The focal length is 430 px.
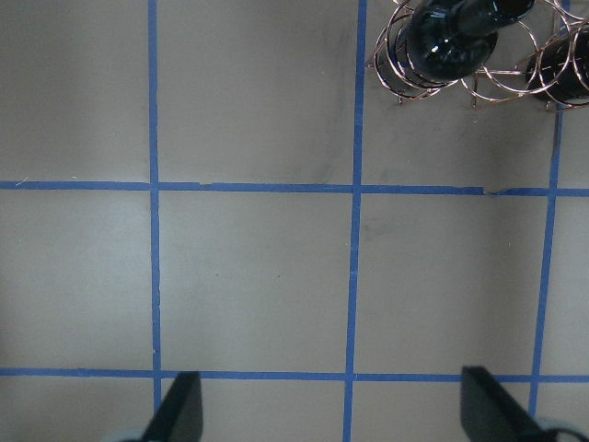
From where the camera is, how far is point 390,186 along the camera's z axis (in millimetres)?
515

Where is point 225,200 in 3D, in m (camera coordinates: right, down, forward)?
(-0.090, -0.022, 0.517)

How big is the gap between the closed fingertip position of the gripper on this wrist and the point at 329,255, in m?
0.37

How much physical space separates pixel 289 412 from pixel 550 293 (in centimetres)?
36.4

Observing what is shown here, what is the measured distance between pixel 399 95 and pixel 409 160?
0.290ft

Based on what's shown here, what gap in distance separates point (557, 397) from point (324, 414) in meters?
0.30

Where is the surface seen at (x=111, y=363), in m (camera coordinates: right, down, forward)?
(-0.240, 0.185, 0.542)

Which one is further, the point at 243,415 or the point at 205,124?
the point at 243,415

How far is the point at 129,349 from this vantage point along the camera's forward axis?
1.771 ft

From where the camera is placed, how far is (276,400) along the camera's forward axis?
1.799 ft

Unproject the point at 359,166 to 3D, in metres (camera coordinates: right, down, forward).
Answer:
(0.072, -0.063, 0.512)

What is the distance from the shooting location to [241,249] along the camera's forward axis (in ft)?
1.72

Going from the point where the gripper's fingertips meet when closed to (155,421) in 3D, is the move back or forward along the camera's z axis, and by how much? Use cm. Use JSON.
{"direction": "back", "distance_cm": 4.7}

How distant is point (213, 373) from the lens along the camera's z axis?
544 mm

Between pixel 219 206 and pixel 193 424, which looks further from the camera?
pixel 219 206

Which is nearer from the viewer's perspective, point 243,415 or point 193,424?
point 193,424

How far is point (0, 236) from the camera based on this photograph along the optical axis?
0.52 m

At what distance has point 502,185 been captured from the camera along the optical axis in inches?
20.29

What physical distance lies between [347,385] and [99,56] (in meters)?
0.50

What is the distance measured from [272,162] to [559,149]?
0.34 m

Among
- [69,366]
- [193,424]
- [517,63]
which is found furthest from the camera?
[69,366]

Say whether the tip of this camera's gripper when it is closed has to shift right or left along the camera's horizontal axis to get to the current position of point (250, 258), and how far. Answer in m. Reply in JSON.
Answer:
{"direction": "left", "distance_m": 0.072}

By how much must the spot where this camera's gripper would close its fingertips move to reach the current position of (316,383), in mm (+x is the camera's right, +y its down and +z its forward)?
(10, 152, 386)

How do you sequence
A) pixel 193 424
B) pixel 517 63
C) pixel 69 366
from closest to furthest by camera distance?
pixel 193 424, pixel 517 63, pixel 69 366

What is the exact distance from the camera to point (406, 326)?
21.13 inches

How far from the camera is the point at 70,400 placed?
1.798 ft

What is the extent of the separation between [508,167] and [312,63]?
0.27 m
